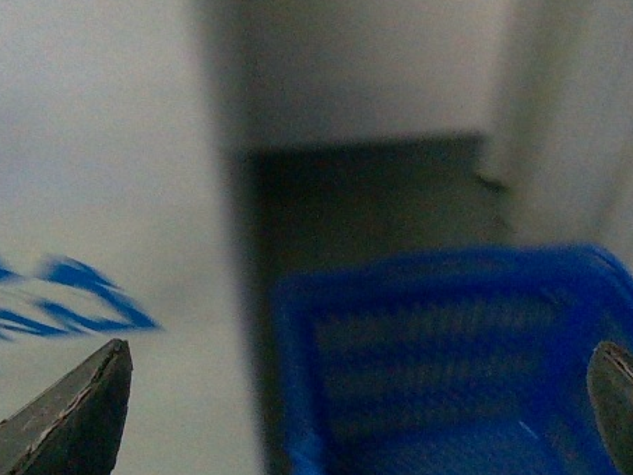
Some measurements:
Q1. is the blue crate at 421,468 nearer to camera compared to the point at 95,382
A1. No

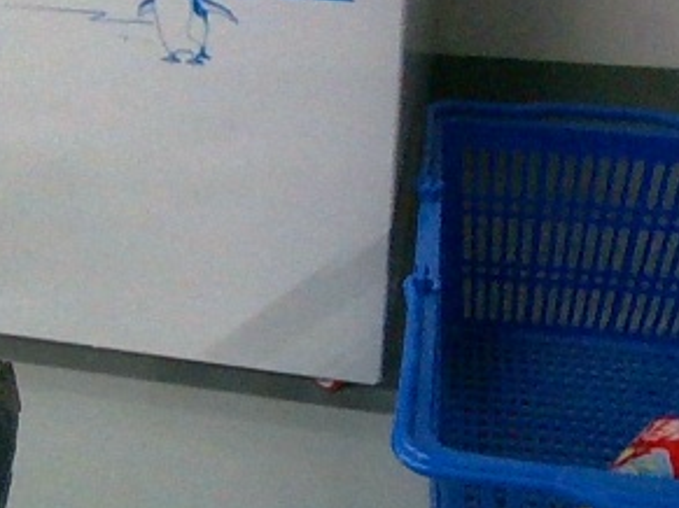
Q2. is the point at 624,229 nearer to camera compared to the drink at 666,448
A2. No

